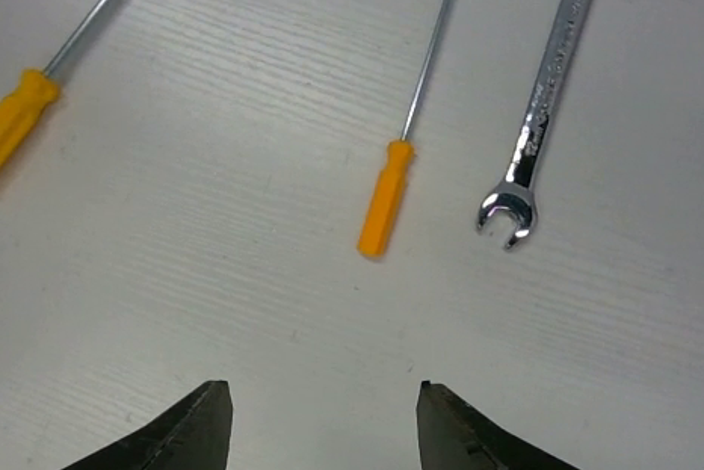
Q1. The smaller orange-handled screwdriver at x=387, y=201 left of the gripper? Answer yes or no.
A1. no

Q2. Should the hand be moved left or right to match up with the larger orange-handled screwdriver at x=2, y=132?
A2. left

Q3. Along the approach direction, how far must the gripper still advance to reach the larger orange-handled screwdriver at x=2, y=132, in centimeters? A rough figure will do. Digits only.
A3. 16

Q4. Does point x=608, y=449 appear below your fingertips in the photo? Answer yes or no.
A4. yes

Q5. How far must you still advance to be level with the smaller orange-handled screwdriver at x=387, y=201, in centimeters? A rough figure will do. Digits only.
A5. 12

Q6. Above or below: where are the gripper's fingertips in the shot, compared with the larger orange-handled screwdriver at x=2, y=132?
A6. below

